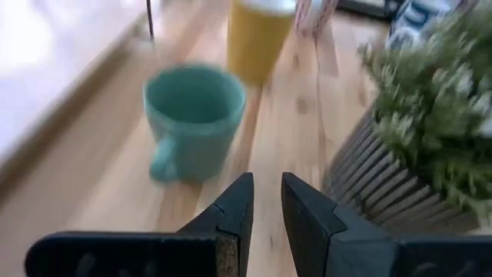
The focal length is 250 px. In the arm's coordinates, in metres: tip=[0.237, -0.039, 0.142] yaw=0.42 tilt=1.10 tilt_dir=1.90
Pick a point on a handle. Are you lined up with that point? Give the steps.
Handle: pixel (163, 168)
Going straight down, the gripper lands at: (230, 276)
Gap right in the picture ≈ -0.064 m
Gap up in the picture ≈ 0.054 m
Picture right, in the arm's axes = (cos(yaw), sin(yaw)) = (cos(0.42), sin(0.42)) = (0.913, 0.408)
Picture up, in the arm's axes = (-sin(yaw), cos(yaw)) = (-0.408, 0.913)
Move = gap right × picture right + gap up × picture up = -0.064 × (0.913, 0.408) + 0.054 × (-0.408, 0.913) = (-0.080, 0.023) m
Goal = tip + move = (0.237, -0.039) + (-0.080, 0.023) = (0.157, -0.016) m
Distance to move = √((-0.080)² + 0.023²) = 0.083 m
Lined up (within 0.02 m)? 0.083 ≥ 0.02, so no
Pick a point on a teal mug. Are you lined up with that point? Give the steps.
Teal mug: pixel (194, 95)
Going straight down, the gripper lands at: (230, 276)
Gap right in the picture ≈ -0.054 m
Gap up in the picture ≈ 0.149 m
Picture right, in the arm's axes = (cos(yaw), sin(yaw)) = (cos(0.42), sin(0.42)) = (0.913, 0.408)
Picture up, in the arm's axes = (-sin(yaw), cos(yaw)) = (-0.408, 0.913)
Move = gap right × picture right + gap up × picture up = -0.054 × (0.913, 0.408) + 0.149 × (-0.408, 0.913) = (-0.110, 0.114) m
Goal = tip + move = (0.237, -0.039) + (-0.110, 0.114) = (0.127, 0.075) m
Distance to move = √((-0.110)² + 0.114²) = 0.158 m
Lined up (within 0.02 m)? 0.158 ≥ 0.02, so no
